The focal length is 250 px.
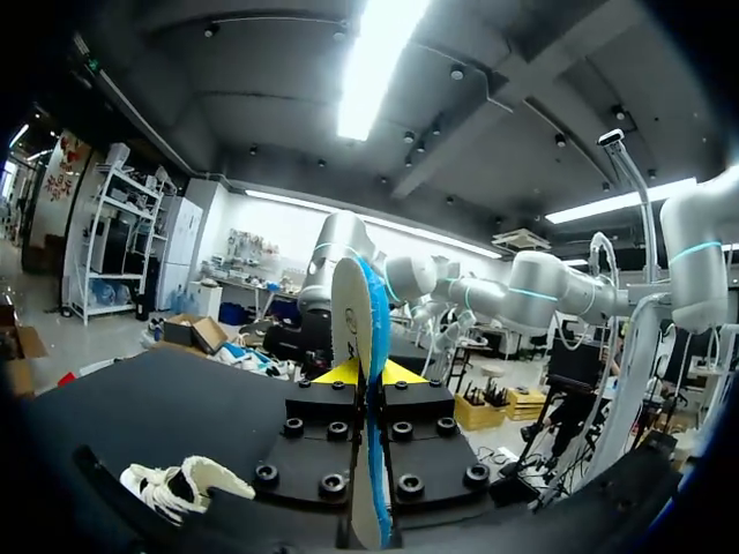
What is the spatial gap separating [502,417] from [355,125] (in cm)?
307.5

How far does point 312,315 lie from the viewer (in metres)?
0.360

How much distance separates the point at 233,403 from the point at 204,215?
452.5 cm

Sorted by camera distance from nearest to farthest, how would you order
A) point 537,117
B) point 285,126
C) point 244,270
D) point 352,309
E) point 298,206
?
1. point 352,309
2. point 537,117
3. point 285,126
4. point 244,270
5. point 298,206

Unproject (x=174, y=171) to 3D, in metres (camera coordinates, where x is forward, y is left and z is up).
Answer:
(3.238, 3.757, 1.898)

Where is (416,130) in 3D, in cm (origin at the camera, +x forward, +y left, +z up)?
(290.4, -60.6, 190.5)

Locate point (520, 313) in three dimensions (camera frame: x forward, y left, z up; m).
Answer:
(0.446, -0.315, -0.091)

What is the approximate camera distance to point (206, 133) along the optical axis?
121.92 inches

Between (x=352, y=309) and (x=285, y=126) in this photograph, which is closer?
(x=352, y=309)

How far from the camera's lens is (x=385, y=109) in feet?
8.503

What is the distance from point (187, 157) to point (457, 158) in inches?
183.21

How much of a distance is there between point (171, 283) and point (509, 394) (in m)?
4.980

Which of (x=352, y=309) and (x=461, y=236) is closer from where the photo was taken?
(x=352, y=309)

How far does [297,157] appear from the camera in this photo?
4163 mm

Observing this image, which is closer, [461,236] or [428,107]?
[428,107]

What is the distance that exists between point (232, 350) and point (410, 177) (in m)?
3.431

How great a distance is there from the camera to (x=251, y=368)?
1.059 metres

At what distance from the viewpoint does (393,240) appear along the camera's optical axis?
5236mm

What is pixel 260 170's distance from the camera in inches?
162.78

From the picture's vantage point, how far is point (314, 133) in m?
3.339

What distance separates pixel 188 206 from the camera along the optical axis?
3.141m

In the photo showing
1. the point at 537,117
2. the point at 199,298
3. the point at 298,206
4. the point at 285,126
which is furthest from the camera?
the point at 298,206

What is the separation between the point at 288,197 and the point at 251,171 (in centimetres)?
96.0
